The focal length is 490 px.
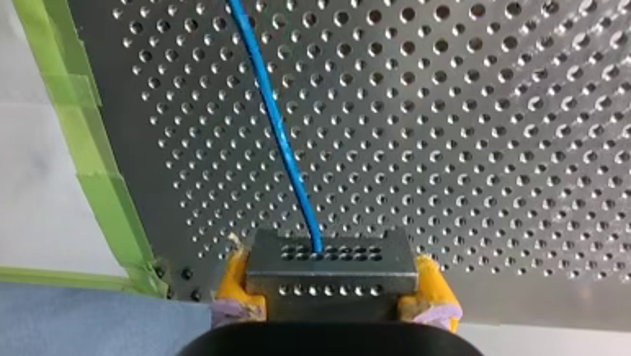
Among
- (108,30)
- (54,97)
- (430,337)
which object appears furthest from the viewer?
(54,97)

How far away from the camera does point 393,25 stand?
0.303m

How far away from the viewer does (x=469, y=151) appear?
1.117ft

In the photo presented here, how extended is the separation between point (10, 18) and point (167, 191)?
0.165 metres

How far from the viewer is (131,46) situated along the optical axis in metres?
0.346

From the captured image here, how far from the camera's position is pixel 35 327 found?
62.8cm

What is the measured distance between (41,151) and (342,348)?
1.373ft

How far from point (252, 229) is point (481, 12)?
24.6 cm

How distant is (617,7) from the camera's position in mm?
273

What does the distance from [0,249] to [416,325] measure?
55.6 centimetres

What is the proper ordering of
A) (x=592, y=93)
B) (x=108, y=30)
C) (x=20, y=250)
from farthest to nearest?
1. (x=20, y=250)
2. (x=108, y=30)
3. (x=592, y=93)

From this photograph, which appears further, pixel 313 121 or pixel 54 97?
pixel 54 97

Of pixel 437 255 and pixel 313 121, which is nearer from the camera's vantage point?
pixel 313 121

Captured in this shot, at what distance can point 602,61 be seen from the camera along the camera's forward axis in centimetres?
29.0

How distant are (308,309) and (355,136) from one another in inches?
9.59

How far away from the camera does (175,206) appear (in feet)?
1.398

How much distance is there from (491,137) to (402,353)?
0.282m

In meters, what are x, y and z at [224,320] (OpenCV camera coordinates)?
(-0.020, 0.032, 0.110)

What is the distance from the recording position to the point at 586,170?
1.089ft

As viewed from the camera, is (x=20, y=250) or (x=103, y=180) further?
(x=20, y=250)

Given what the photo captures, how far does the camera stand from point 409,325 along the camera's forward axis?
3.20 inches

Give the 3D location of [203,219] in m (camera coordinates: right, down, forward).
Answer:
(-0.097, 0.036, 0.428)

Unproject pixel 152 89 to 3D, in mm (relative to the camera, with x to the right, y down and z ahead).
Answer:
(-117, -64, 362)
